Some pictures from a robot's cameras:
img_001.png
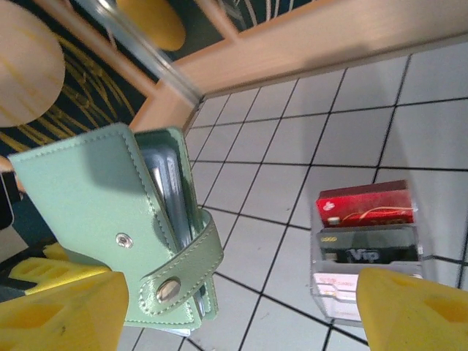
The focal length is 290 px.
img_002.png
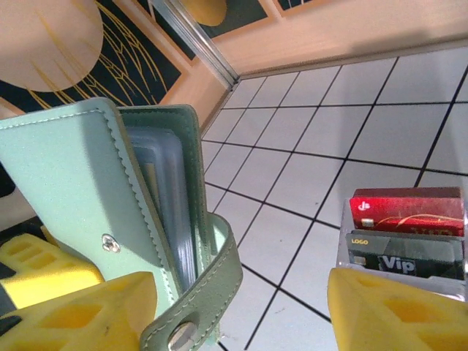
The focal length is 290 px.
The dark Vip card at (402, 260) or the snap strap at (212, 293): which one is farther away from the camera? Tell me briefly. That would be the dark Vip card.
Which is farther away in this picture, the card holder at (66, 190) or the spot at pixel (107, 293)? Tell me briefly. The card holder at (66, 190) lies farther out.
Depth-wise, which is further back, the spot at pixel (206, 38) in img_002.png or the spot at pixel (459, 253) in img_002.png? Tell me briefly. The spot at pixel (206, 38) in img_002.png is further away.
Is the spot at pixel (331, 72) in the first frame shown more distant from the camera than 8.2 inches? Yep.
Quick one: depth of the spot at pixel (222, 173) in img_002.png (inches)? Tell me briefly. Its depth is about 23.0 inches.
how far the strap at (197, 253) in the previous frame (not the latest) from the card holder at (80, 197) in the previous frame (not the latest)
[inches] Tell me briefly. Just about 2.3 inches.
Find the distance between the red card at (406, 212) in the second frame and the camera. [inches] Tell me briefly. Approximately 10.0 inches.
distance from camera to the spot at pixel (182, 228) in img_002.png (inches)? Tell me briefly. About 4.0 inches.
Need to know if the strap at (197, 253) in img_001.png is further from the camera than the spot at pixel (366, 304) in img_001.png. Yep.
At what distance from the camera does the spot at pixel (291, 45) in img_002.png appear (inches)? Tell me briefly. About 24.1 inches.
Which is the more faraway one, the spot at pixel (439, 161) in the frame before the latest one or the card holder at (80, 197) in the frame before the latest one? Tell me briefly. I'd go with the spot at pixel (439, 161) in the frame before the latest one.
